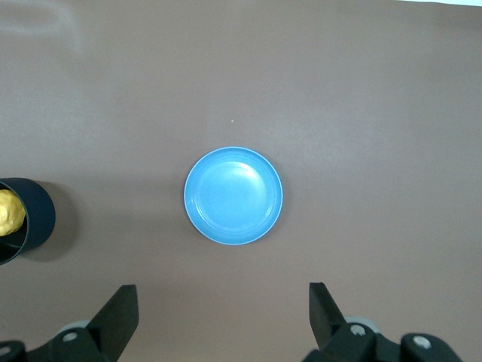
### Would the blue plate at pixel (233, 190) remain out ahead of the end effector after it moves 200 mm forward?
Yes

